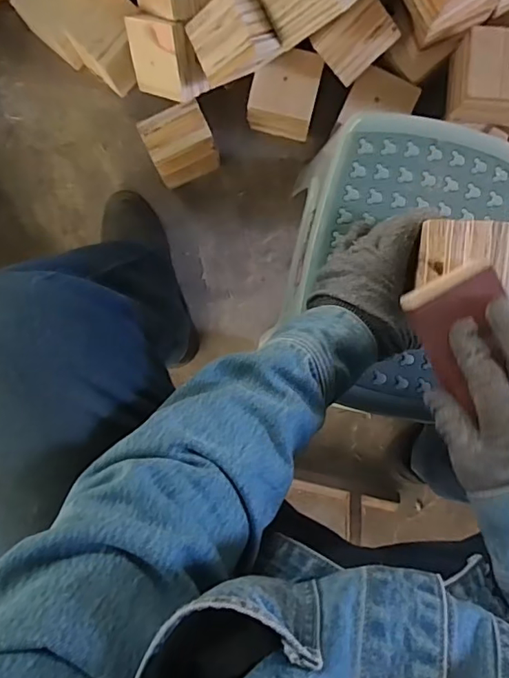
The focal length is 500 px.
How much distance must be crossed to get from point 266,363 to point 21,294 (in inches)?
7.04

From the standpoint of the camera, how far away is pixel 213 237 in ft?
2.766

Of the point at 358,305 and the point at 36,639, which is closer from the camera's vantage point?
the point at 36,639

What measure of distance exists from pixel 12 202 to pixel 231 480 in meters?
0.760

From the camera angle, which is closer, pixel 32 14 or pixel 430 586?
pixel 430 586

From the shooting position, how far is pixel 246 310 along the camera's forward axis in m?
0.841

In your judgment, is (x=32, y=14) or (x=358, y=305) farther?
(x=32, y=14)

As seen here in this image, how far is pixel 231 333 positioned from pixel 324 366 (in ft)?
1.480

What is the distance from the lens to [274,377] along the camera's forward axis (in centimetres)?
38.7

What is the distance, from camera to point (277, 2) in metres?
0.628

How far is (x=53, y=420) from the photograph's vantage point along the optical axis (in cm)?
32.3

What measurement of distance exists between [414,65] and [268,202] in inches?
11.28

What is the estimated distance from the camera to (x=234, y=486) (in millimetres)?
325

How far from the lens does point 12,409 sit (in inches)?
12.28

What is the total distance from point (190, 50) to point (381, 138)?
0.335m

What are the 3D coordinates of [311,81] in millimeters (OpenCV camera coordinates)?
(84, -376, 757)

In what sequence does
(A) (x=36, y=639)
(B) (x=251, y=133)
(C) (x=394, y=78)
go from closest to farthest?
(A) (x=36, y=639), (C) (x=394, y=78), (B) (x=251, y=133)

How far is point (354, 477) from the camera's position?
2.784 feet

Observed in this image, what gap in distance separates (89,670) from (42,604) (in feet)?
0.125

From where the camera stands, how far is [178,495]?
0.305 meters

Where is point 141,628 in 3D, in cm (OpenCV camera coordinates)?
(-5.4, 14.0, 23.6)

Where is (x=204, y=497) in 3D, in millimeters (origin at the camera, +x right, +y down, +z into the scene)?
(-31, 101, 313)

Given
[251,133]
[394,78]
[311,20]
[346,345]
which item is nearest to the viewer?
[346,345]
